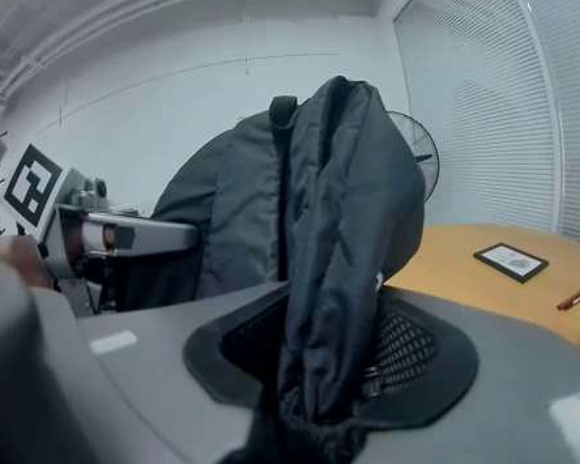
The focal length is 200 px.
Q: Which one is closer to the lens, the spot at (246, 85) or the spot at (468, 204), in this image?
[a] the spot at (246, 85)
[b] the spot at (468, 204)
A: b
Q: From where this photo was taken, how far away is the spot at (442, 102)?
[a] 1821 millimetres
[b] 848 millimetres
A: b
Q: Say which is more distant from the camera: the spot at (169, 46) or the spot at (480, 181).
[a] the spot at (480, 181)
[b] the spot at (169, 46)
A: b
